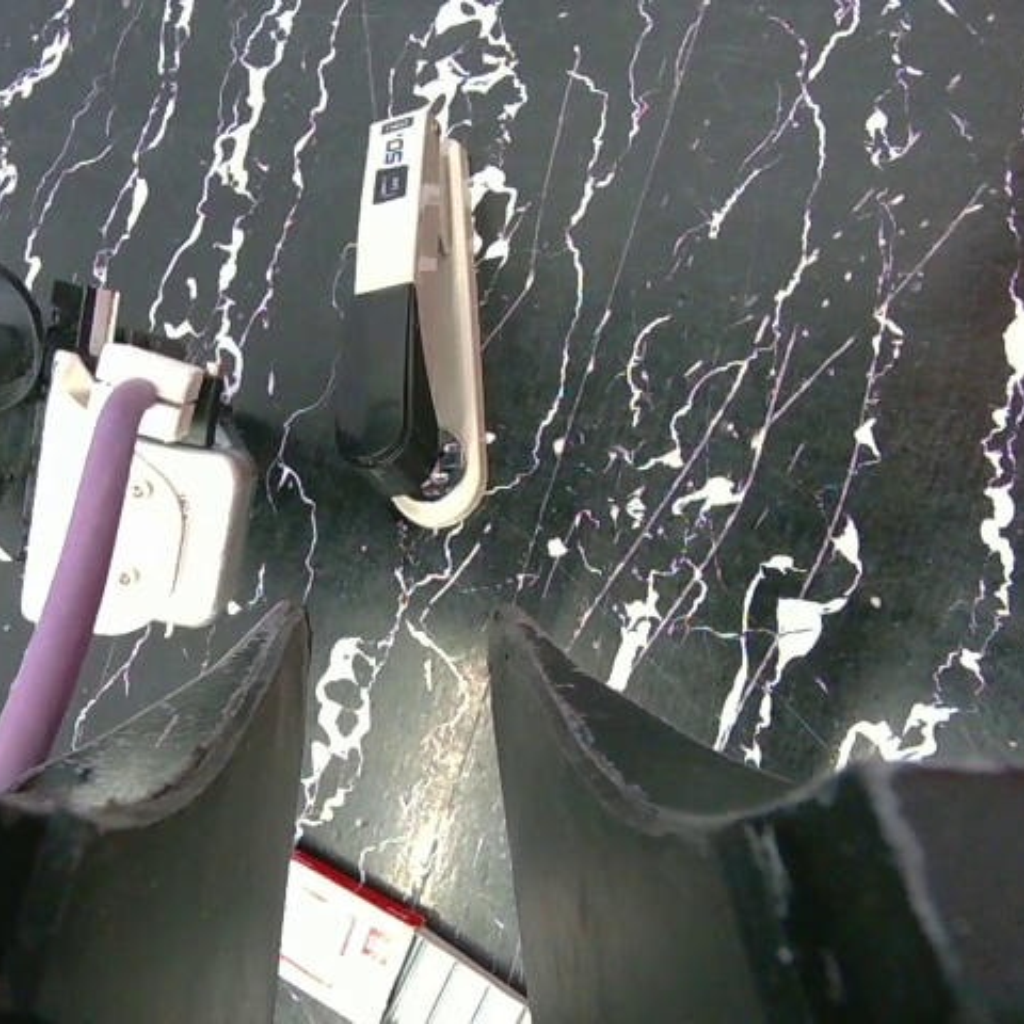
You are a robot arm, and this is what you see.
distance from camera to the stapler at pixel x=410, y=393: 26.0 centimeters.
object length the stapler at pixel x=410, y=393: 15.0 centimeters.
